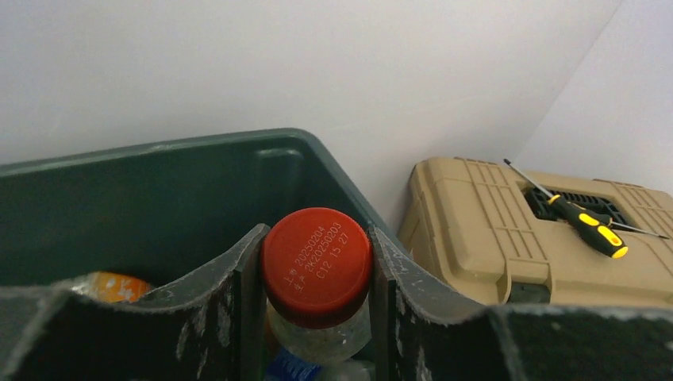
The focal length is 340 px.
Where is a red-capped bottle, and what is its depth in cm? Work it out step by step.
Position in the image: (316, 250)
Opposite edges: (265, 286), (368, 286)
Size in the image = 368 − 265 = 103 px
Actual size ≈ 3.2 cm
Distance = focal length × actual size / size in the image = 340 × 3.2 / 103 = 10.6 cm
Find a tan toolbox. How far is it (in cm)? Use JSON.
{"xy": [508, 255], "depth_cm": 39.7}
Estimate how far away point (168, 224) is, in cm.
27.2
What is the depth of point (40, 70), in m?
0.207
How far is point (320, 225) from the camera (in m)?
0.118
